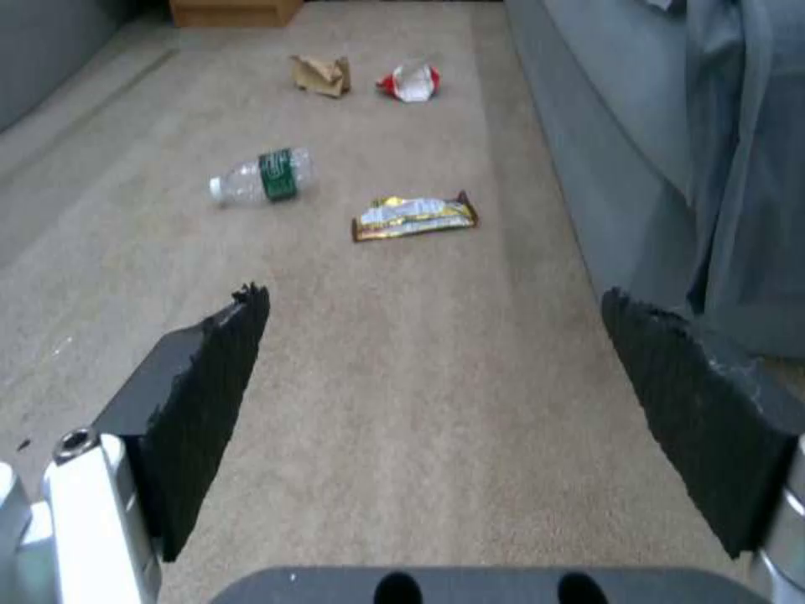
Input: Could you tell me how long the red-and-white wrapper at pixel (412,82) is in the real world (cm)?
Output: 16 cm
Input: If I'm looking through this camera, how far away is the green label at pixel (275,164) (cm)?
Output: 71 cm
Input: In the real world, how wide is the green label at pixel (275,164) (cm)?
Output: 6 cm
